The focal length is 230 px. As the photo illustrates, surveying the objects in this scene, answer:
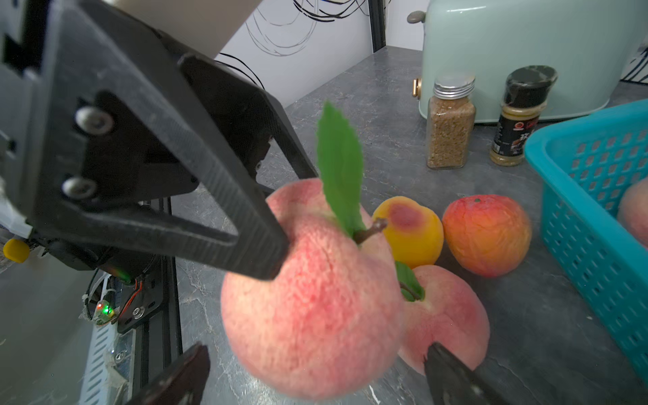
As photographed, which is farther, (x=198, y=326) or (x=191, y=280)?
(x=191, y=280)

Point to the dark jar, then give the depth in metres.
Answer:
[519, 119], 0.260 metres

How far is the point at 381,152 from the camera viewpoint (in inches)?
15.59

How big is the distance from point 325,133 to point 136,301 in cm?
41.2

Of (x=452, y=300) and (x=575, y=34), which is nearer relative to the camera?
(x=452, y=300)

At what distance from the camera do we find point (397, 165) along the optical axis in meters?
0.367

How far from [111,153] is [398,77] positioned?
0.601 m

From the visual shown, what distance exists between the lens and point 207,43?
11.1cm

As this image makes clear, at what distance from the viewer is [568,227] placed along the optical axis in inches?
7.24

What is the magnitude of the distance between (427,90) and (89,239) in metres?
0.417

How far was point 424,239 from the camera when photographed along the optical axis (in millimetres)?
213

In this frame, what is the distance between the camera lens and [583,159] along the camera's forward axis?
198mm

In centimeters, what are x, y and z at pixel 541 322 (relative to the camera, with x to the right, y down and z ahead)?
(19.9, 10.0, 19.9)

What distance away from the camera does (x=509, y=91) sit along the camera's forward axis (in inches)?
9.93

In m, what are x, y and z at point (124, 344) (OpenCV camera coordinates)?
(-0.262, 0.181, 0.306)

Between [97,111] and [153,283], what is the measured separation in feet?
1.241

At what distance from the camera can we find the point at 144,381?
0.268 m

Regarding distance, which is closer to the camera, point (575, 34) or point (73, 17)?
point (73, 17)
